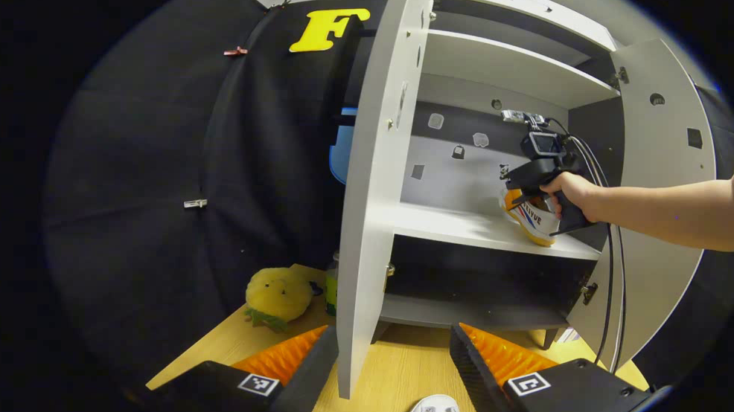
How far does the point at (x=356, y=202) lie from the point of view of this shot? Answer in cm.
14.0 centimeters
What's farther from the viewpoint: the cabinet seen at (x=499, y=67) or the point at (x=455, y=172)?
the point at (x=455, y=172)
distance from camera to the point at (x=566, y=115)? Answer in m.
0.501 meters
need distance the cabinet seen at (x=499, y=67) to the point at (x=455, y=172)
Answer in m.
0.361 meters
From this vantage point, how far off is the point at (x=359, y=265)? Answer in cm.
14.8 centimeters
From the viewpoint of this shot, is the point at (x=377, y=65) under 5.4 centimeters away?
no
